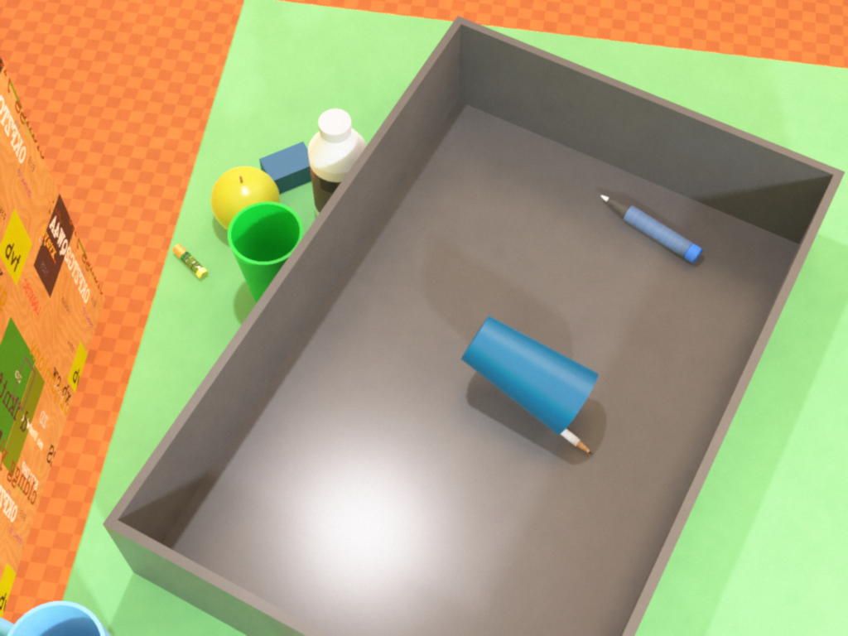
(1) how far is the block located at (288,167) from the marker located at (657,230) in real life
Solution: roughly 37.3 cm
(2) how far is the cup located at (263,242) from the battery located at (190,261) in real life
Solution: roughly 8.4 cm
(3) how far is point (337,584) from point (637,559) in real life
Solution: roughly 26.0 cm
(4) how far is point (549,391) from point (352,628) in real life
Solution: roughly 26.3 cm
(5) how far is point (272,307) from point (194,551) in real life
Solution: roughly 22.2 cm
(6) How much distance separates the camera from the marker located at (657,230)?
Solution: Roughly 122.4 cm.
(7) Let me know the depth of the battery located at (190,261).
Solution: The camera is 121.3 cm from the battery located at (190,261).
